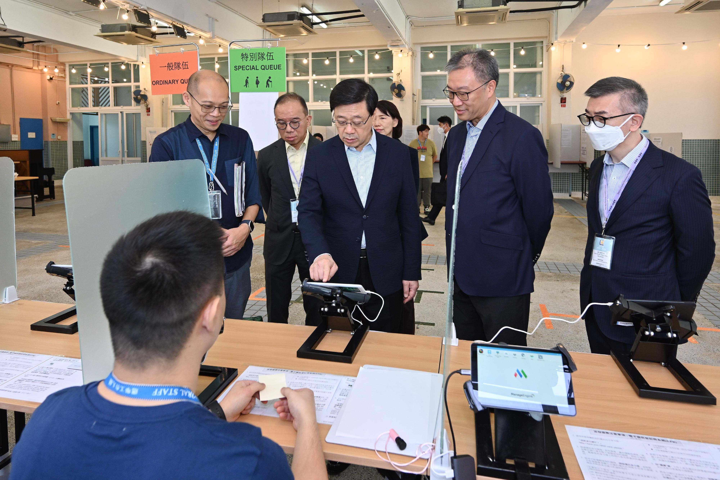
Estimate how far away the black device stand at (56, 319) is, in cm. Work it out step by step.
Opposite edges: (30, 329), (76, 309)
Real size ≈ 18.6 cm
Apparent size = √((76 − 30)² + (329 − 309)²) = 50 px
Focal length ≈ 480 px
Distance from the camera = focal length × real size ÷ apparent size = 480 × 18.6 ÷ 50 = 178.6 cm
